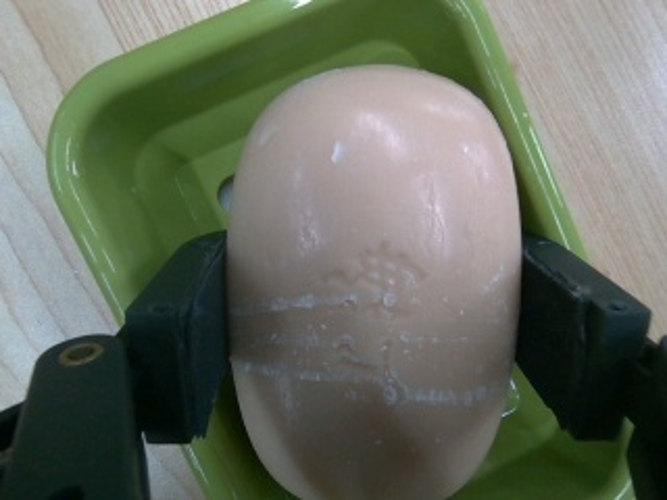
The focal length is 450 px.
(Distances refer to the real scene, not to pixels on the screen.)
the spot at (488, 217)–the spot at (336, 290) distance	29 mm
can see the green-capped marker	No
